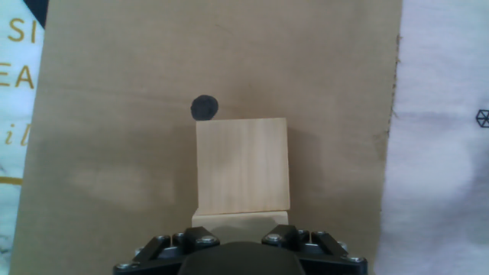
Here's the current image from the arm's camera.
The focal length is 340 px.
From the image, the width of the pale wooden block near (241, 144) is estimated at 50 millimeters.
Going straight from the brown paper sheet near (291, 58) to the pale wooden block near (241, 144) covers 125 millimeters.
